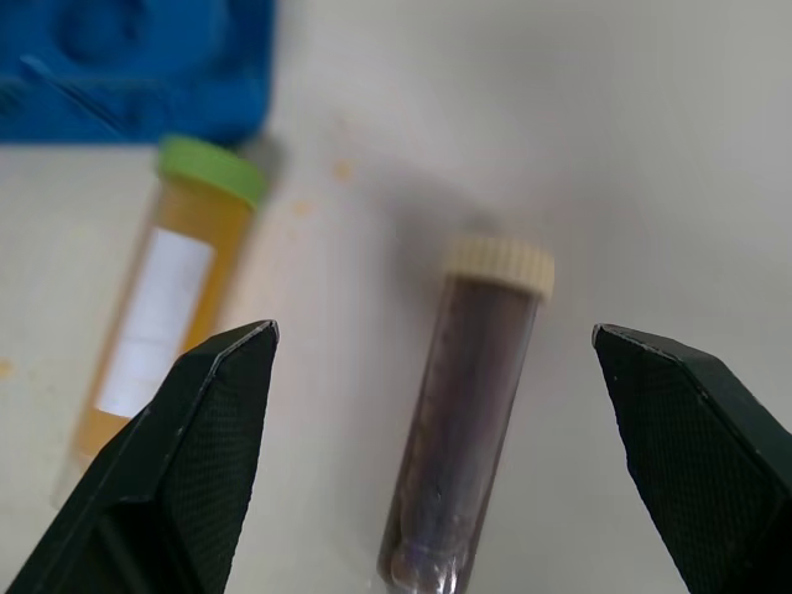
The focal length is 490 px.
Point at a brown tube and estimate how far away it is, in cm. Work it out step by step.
Position in the image: (464, 410)
Opposite edges: (415, 407), (506, 427)
Apparent size = √((506 − 415)² + (427 − 407)²) = 93 px
Actual size ≈ 2.7 cm
Distance from the camera = focal length × actual size ÷ apparent size = 490 × 2.7 ÷ 93 = 14.2 cm
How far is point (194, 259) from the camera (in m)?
0.153
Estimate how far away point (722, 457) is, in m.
0.063
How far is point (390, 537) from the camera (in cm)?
14.4
